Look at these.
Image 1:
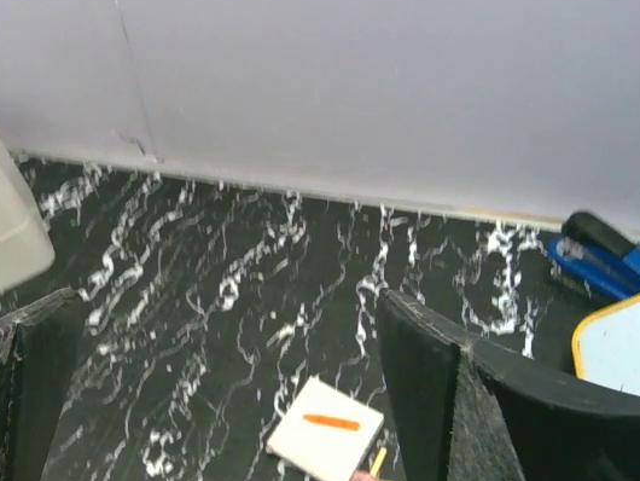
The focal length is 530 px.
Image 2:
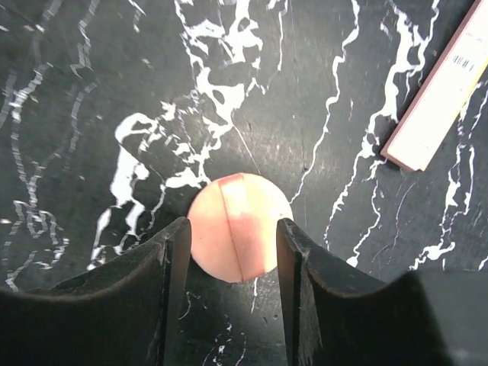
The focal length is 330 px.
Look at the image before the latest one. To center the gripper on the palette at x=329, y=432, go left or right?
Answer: right
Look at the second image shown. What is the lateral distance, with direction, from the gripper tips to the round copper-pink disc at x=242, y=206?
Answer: right: 0.4 cm
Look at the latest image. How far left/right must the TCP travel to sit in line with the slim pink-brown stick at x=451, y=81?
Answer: right: 12.6 cm
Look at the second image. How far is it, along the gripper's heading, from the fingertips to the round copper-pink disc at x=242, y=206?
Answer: 2.5 cm
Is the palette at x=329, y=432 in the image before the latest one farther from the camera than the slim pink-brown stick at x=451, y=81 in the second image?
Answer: yes
